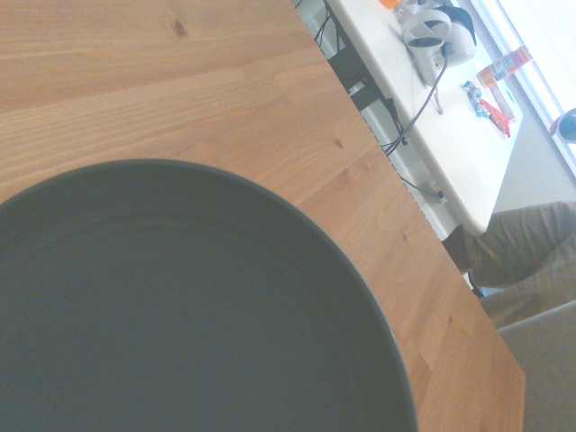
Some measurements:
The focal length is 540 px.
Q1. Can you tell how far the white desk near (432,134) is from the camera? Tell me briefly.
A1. Close to 37.0 inches.

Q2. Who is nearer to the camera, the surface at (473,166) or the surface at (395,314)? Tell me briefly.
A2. the surface at (395,314)

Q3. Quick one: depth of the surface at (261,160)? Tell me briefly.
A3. Close to 19.8 inches.

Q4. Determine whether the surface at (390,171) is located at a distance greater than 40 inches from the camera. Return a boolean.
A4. false

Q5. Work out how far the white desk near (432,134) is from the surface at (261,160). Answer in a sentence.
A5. That's roughly 20.6 inches.

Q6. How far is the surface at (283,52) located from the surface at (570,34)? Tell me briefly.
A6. Looks like 73.7 inches.

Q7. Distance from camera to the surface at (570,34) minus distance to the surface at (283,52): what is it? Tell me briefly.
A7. 56.8 inches.

